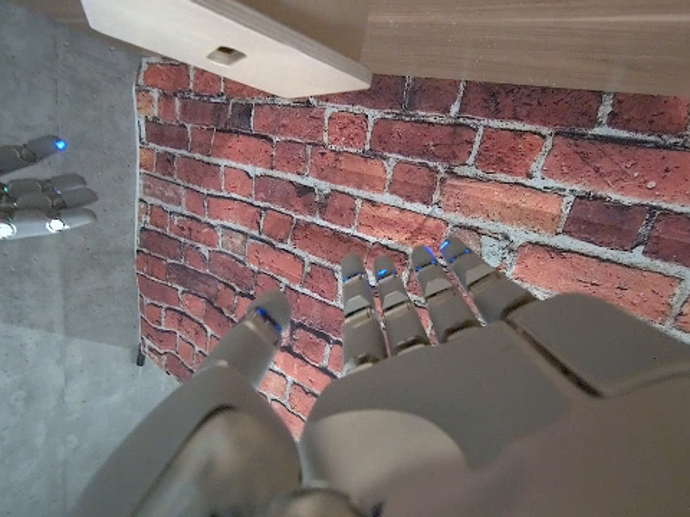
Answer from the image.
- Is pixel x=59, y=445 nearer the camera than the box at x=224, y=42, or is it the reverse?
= box at x=224, y=42
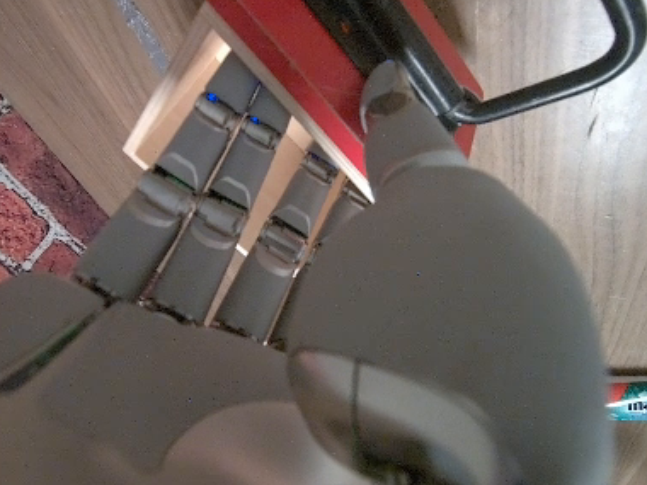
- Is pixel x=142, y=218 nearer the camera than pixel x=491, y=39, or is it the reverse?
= pixel x=142, y=218
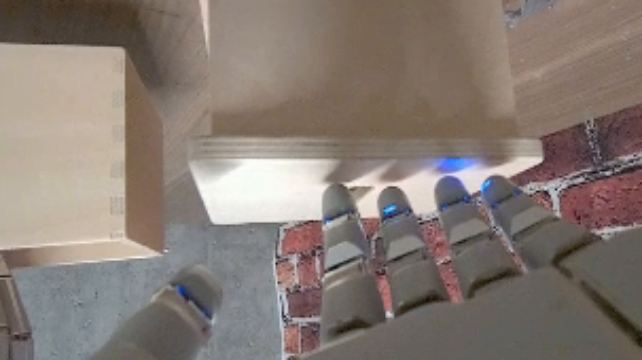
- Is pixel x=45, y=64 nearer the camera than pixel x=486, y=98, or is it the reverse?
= pixel x=486, y=98
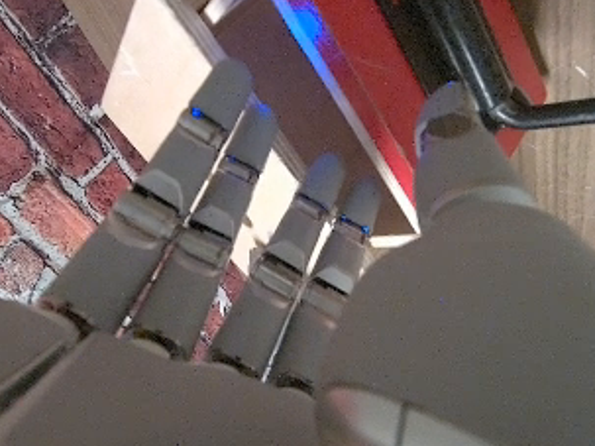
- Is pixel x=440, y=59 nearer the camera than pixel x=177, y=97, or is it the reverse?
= pixel x=440, y=59
